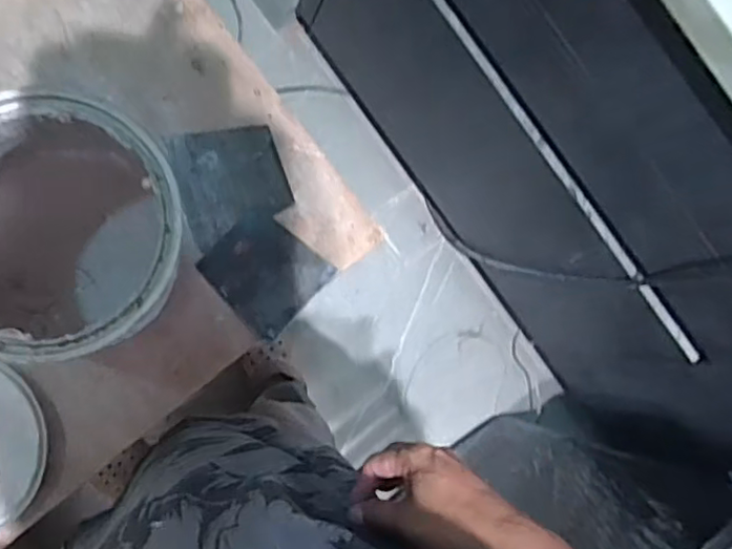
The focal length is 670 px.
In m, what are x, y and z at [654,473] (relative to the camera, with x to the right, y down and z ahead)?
(0.380, 0.269, 0.969)

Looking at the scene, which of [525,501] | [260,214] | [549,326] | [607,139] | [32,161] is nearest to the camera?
[32,161]

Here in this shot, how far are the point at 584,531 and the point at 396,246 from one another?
28.19 inches

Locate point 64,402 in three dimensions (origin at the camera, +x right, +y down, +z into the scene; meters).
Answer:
(-0.256, 0.109, 0.540)

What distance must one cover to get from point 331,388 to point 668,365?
0.598 metres

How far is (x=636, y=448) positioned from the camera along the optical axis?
1292 millimetres

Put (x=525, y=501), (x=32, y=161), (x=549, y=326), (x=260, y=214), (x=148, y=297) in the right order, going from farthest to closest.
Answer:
1. (x=549, y=326)
2. (x=525, y=501)
3. (x=260, y=214)
4. (x=32, y=161)
5. (x=148, y=297)

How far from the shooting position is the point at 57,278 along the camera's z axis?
0.486 metres

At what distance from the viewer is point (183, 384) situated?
0.578 meters

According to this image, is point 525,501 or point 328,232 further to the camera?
point 525,501

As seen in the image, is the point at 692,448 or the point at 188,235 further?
the point at 692,448

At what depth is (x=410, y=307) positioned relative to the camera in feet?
4.706

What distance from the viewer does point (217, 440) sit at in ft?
1.885

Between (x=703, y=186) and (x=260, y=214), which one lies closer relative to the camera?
(x=260, y=214)

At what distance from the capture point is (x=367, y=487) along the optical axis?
1.827 ft

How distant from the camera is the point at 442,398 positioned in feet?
4.689

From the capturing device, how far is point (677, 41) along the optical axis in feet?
2.276

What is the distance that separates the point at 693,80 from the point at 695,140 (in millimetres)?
78

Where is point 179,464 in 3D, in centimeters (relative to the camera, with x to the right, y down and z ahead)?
(-14.8, 15.0, 51.3)

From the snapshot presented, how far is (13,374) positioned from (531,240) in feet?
2.886

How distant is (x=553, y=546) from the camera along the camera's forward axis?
45.7cm

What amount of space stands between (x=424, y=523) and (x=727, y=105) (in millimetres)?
486

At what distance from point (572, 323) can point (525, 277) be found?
113 millimetres
